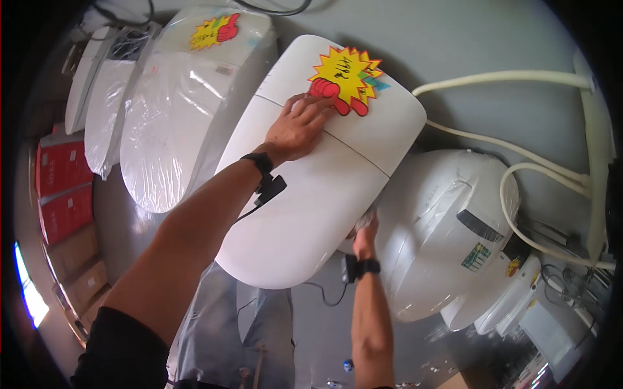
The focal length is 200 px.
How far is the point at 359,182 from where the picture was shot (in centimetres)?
45.3

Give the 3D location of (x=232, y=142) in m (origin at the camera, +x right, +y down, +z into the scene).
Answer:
(-0.207, -0.159, 0.434)

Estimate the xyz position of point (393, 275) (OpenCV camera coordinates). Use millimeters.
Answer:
(254, 223, 612)

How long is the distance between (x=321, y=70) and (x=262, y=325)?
30.42 inches

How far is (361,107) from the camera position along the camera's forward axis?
0.377 metres

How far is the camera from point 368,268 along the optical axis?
0.440 metres

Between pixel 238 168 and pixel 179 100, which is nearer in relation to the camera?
pixel 238 168

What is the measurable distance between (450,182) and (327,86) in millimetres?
406

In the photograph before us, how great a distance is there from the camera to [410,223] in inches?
23.08

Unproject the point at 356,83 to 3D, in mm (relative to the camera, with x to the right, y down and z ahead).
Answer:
(81, -267, 361)

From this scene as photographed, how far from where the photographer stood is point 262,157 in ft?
1.070

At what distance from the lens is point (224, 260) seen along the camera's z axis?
523mm

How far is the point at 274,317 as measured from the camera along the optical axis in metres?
0.618

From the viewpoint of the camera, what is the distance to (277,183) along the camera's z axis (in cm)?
38.2

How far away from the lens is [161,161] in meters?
0.456

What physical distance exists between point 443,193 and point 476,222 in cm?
14.2

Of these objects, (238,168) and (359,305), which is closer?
(238,168)

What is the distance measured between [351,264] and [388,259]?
28.1 cm

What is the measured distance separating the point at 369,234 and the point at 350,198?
0.112m

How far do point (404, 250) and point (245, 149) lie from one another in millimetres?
541
